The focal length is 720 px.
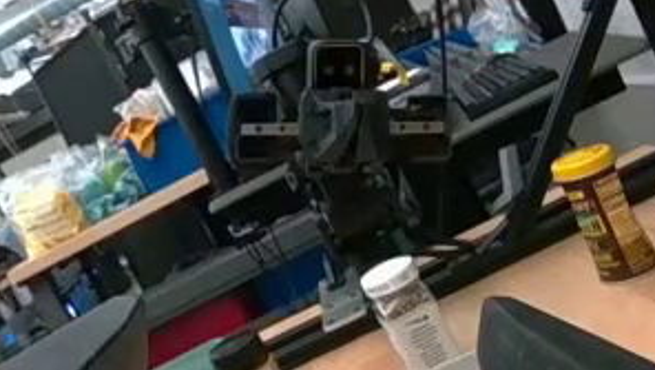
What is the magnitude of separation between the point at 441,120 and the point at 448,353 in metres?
0.199

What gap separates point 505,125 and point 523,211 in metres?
0.492

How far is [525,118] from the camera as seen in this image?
122.2 centimetres

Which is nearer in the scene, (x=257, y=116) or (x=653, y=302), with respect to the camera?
(x=653, y=302)

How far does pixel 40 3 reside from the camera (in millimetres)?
4820

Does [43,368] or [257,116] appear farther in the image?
[257,116]

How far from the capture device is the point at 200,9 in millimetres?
1200

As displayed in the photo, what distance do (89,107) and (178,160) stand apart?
67.9cm

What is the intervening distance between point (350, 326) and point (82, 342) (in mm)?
693

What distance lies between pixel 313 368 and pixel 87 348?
681 millimetres

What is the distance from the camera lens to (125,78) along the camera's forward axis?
9.009ft

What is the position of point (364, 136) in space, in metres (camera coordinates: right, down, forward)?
(0.026, -0.037, 0.561)

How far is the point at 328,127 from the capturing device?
587 millimetres

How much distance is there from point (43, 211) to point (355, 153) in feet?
6.616

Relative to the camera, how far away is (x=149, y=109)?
95.72 inches

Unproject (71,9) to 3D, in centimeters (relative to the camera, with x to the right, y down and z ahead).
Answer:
(-181.3, -123.6, 494.2)

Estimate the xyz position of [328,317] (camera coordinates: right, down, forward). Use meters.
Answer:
(-0.001, 0.147, 0.795)

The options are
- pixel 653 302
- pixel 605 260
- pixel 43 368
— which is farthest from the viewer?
pixel 605 260

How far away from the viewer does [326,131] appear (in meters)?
0.586

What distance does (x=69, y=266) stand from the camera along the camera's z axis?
2558 millimetres

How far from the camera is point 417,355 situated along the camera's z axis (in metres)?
0.558

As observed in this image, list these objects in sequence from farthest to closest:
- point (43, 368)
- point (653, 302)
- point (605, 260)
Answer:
point (605, 260) > point (653, 302) > point (43, 368)
